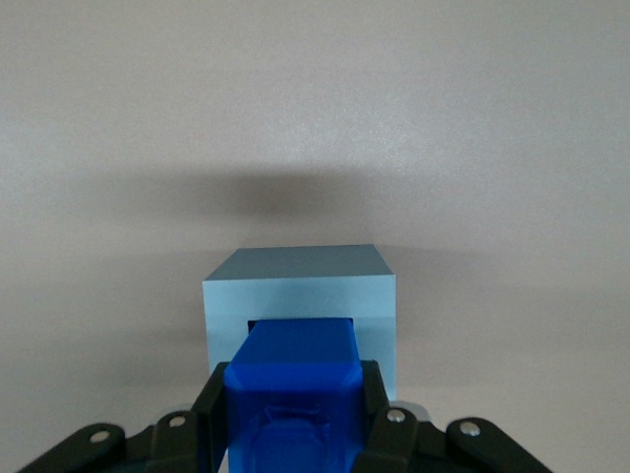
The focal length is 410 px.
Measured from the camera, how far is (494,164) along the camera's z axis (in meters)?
0.256

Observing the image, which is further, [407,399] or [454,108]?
[407,399]

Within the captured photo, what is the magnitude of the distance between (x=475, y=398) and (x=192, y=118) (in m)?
0.268

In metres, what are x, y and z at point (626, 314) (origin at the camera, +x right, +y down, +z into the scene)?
(0.213, 0.054, 0.269)

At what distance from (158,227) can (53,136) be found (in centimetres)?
8.6

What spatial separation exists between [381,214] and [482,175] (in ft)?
0.229

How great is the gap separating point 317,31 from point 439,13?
7.6 centimetres

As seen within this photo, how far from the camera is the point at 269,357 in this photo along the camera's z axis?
0.480 ft

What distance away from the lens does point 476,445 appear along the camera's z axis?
9.3 cm

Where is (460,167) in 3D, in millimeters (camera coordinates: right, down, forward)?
(94, -44, 257)

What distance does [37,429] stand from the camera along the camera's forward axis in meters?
0.288

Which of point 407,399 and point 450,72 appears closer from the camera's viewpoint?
point 450,72

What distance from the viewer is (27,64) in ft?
0.825

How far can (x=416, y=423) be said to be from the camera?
0.103 meters

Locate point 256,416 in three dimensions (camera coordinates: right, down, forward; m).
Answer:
(-0.019, 0.059, 0.133)

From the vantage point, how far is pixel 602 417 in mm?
279

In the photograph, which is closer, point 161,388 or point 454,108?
point 454,108

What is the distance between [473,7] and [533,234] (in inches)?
5.87

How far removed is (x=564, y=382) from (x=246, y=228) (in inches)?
9.60

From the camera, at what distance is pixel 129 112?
0.255 metres

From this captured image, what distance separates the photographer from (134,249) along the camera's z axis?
0.268 m
